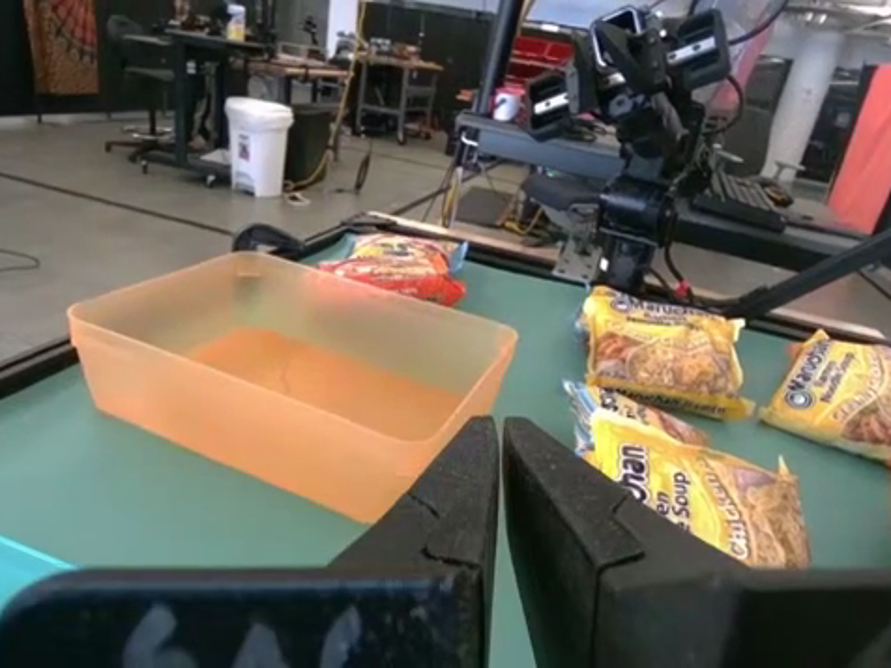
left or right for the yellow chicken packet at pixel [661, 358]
Right
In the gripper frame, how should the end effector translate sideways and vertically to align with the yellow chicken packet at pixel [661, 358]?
173 mm right, 137 mm down
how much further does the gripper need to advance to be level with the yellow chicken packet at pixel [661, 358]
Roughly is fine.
382 mm
